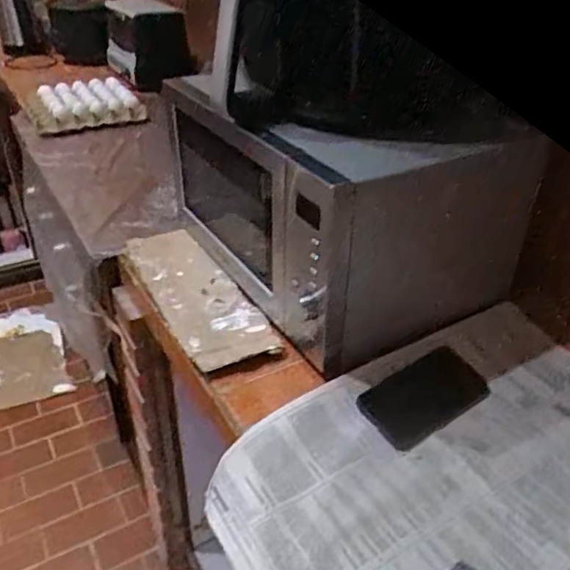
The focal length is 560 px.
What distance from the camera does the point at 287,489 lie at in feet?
1.92

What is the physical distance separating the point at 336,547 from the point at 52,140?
1185mm

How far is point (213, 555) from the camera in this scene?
1322mm

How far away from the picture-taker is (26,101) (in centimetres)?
154.4

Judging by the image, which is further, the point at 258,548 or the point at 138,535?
the point at 138,535

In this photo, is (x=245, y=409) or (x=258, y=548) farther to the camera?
(x=245, y=409)

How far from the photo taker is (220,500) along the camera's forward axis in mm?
591

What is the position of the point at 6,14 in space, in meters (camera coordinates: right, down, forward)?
(-1.023, -0.993, 2.070)

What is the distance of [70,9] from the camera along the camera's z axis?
194.8 centimetres

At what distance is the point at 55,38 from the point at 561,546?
83.52 inches

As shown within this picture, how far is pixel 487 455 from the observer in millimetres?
626

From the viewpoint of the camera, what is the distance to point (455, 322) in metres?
0.79

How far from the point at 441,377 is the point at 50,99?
51.57 inches

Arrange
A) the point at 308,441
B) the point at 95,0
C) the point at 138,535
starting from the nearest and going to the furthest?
the point at 308,441
the point at 138,535
the point at 95,0

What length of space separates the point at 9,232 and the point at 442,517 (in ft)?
8.45

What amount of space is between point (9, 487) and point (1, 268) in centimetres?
108.7

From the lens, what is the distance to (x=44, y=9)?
73.80 inches

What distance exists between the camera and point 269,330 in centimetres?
81.0

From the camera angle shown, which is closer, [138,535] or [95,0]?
[138,535]

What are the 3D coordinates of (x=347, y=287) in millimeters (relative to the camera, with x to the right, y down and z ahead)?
(73, 3, 666)

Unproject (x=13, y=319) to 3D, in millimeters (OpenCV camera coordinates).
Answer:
(-1065, 134, 2213)

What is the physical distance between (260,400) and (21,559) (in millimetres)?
1176

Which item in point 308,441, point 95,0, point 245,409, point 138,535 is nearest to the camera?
point 308,441
